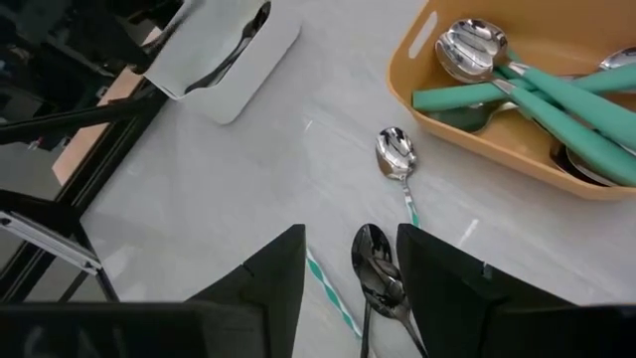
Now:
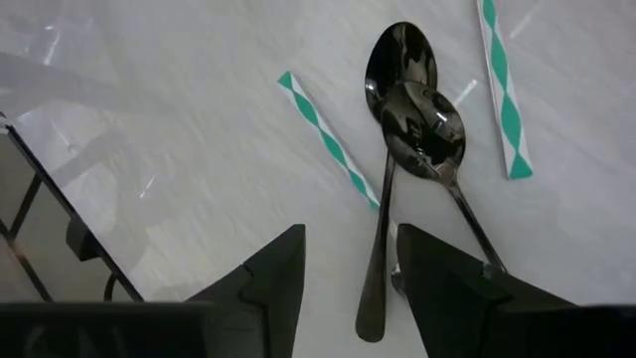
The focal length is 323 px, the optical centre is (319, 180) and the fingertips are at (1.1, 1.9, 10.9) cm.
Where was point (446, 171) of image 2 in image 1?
[401, 313]
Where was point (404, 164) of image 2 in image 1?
[375, 308]
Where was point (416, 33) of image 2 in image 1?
[377, 230]
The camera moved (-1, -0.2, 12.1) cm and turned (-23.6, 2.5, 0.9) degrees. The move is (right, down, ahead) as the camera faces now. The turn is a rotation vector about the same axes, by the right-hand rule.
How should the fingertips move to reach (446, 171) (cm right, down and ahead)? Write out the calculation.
Match in image 1: (401, 313)
Lens distortion: small
Corrected for the turn = (401, 313) rotated by (23.6, -2.5, -0.9) degrees = (381, 171)
Shift in x = 381 - 446 = -65 px
Pixels from centre = 381 - 319 = 62 px
Depth = (focal length * move right - pixels from centre * move ahead) / shift = (323 * (-1) - 62 * 12.1) / (-65) = (-323 - 750.2) / (-65) = -1073.2 / (-65) = 16.5 cm
Right of the camera = (x - centre x) * depth / focal length = (446 - 319) * 16.5 / 323 = 6.5 cm
Down from the camera = (y - centre y) * depth / focal length = (171 - 180) * 16.5 / 323 = -0.5 cm
Offset = (right, down, depth) - fingertips = (6.5, -0.5, 16.5) - (1.1, 1.9, 10.9) = (5.4, -2.4, 5.6) cm
Between the fingers? no
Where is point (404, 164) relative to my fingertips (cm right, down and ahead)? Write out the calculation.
Match in image 1: (375, 308)
Lens distortion: small
Corrected for the turn = (375, 308) rotated by (23.6, -2.5, -0.9) degrees = (358, 168)
Shift in x = 358 - 404 = -46 px
Pixels from centre = 358 - 319 = 39 px
Depth = (focal length * move right - pixels from centre * move ahead) / shift = (323 * (-1) - 39 * 12.1) / (-46) = (-323 - 471.9) / (-46) = -794.9 / (-46) = 17.3 cm
Right of the camera = (x - centre x) * depth / focal length = (404 - 319) * 17.3 / 323 = 4.6 cm
Down from the camera = (y - centre y) * depth / focal length = (164 - 180) * 17.3 / 323 = -0.9 cm
Offset = (right, down, depth) - fingertips = (4.6, -0.9, 17.3) - (1.1, 1.9, 10.9) = (3.5, -2.8, 6.4) cm
Between the fingers? no
